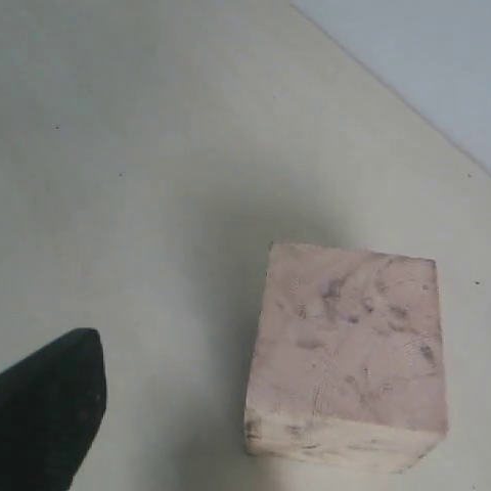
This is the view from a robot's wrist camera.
finger-to-speckled largest cube at (347,339) gap	89 mm
